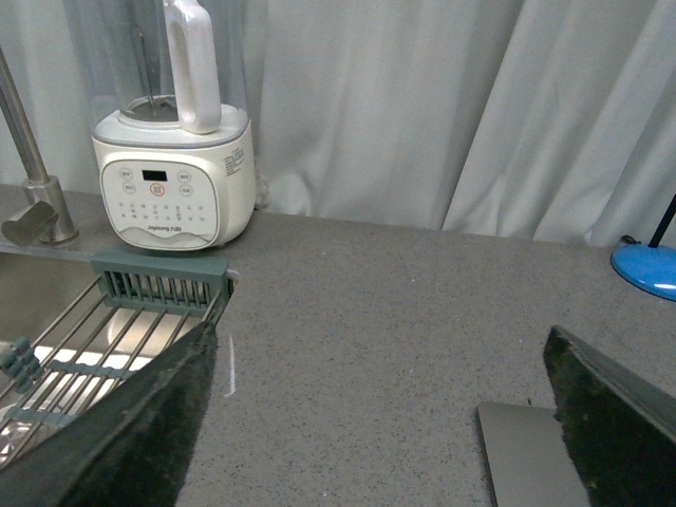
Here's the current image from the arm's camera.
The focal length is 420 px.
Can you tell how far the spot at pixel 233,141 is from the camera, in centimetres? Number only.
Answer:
56.6
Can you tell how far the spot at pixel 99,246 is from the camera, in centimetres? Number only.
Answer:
63.2
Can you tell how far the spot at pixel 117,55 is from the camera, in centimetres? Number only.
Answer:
54.9
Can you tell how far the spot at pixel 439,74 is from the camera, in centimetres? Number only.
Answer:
59.1
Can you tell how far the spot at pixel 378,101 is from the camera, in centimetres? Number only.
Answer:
62.8
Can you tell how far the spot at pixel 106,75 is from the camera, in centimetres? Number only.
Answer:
54.7
